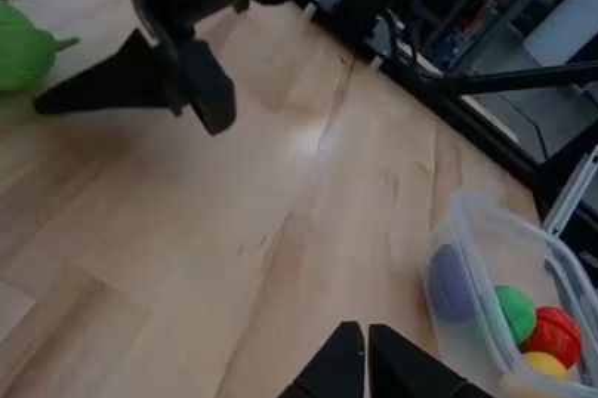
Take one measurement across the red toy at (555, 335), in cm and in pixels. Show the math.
True size ≈ 3.7 cm
Endpoints: (549, 353), (564, 312)
Size in pixels = √((564 − 549)² + (353 − 312)²) = 44 px
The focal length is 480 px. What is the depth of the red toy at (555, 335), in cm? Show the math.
Distance = focal length × true size / size in pixels = 480 × 3.7 / 44 = 40.4 cm
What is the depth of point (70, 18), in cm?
33.9
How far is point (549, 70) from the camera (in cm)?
62.7
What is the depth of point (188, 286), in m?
0.266
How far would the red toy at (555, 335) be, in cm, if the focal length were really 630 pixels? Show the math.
Distance = focal length × true size / size in pixels = 630 × 3.7 / 44 = 53.0 cm
